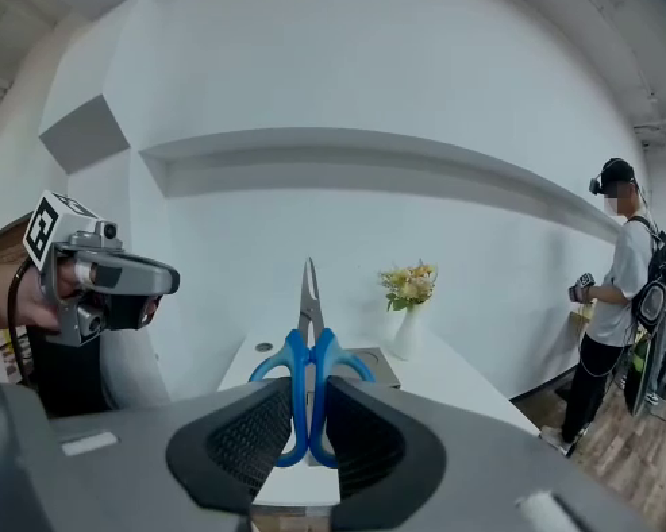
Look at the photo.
1. in the picture how much farther away the spot at pixel (428, 309) is than the spot at pixel (156, 128)
[inches] Return JSON.
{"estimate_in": 15.7}
2. How much distance separates the camera from the spot at pixel (468, 188)? [inches] Return JSON.
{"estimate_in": 31.2}
3. How far from the camera would you say the spot at pixel (174, 169) is? [inches] Return JSON.
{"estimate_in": 24.8}
4. What is the distance between the camera and the spot at pixel (212, 195)? [inches] Return JSON.
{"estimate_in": 26.4}
5. please estimate depth for the spot at pixel (322, 231)
[inches] Return JSON.
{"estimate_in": 29.3}
